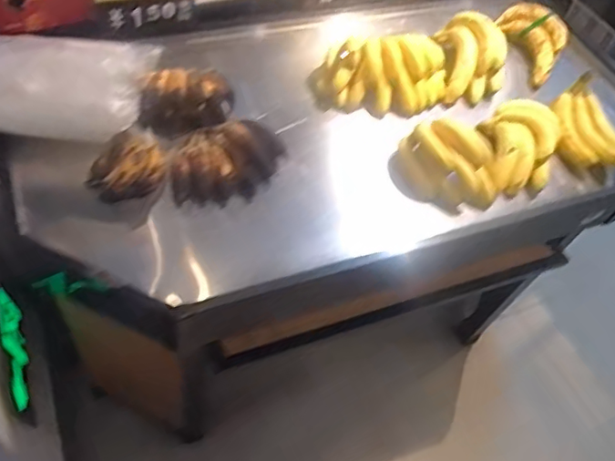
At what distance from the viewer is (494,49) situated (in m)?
1.200

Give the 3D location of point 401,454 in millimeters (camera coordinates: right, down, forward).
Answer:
(251, 601, 1501)

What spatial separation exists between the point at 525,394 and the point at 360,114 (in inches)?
41.67

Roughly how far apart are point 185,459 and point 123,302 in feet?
2.496

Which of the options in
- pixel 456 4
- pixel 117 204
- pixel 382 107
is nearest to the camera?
pixel 117 204

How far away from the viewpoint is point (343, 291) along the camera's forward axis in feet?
3.187

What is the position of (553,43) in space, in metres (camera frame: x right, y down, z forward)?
(0.560, -0.428, 1.296)

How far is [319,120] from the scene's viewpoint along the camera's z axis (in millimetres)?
1147

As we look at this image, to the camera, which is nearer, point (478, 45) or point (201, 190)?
point (201, 190)

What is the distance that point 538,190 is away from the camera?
1097 millimetres

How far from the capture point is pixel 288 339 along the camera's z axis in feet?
3.405

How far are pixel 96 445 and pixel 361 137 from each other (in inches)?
36.76

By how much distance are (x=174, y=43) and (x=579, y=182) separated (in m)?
0.865

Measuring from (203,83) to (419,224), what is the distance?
484 millimetres

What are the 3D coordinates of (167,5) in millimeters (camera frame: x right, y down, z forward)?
(-287, -459, 1114)

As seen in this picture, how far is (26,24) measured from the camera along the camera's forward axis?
1.063 m

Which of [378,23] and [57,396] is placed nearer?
[378,23]

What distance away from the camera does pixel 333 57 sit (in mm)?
1174

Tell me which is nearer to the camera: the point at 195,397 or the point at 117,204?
the point at 117,204

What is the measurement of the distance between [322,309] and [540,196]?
0.480 metres

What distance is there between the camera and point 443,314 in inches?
66.40

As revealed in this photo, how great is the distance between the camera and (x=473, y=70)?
3.961ft

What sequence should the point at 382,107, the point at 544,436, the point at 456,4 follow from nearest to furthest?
the point at 382,107
the point at 456,4
the point at 544,436
